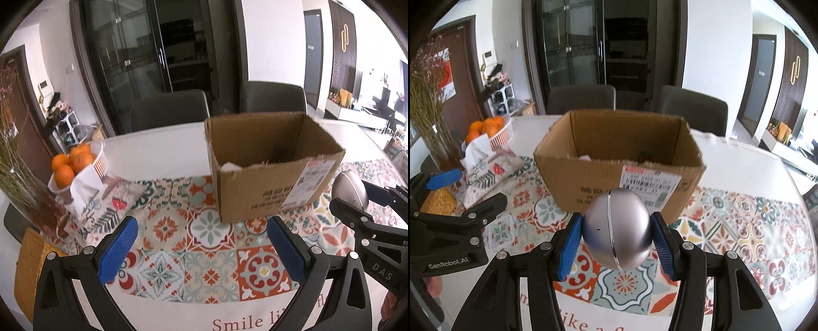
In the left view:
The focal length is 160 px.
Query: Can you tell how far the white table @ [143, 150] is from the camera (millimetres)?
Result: 517 millimetres
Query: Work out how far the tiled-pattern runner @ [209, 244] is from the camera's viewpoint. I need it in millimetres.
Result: 270 millimetres
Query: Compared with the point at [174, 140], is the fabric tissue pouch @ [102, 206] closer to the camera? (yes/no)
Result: Yes
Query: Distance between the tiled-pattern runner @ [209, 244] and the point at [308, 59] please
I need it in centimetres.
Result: 399.2 centimetres
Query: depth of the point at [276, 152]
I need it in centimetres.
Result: 35.5 centimetres
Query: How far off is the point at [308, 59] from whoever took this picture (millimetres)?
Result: 2147 millimetres
